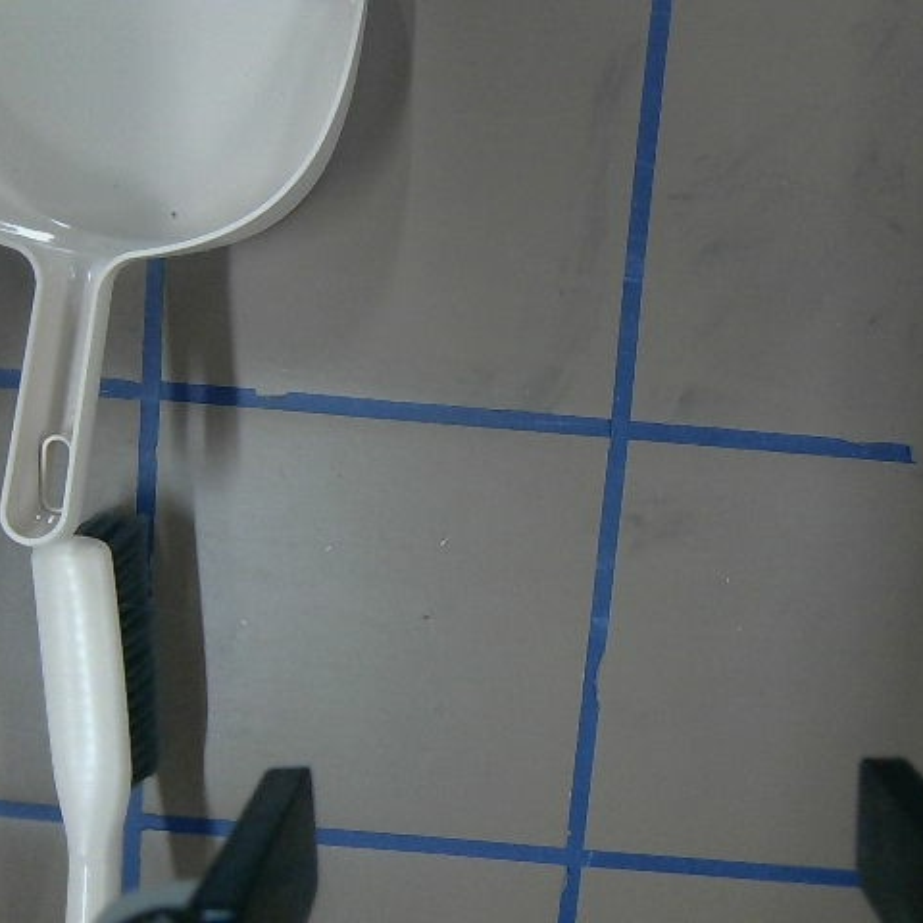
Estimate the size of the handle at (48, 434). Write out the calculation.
Real size ≈ 13.0 cm
Opposite edges: (32, 545), (76, 258)
Size in the image = √((76 − 32)² + (545 − 258)²) = 290 px
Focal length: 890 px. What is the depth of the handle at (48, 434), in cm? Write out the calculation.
Depth = focal length × real size ÷ size in the image = 890 × 13.0 ÷ 290 = 39.9 cm
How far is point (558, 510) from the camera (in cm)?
47.4
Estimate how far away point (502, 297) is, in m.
0.461
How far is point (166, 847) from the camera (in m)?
0.495
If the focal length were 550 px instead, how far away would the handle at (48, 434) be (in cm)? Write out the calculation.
Depth = focal length × real size ÷ size in the image = 550 × 13.0 ÷ 290 = 24.7 cm
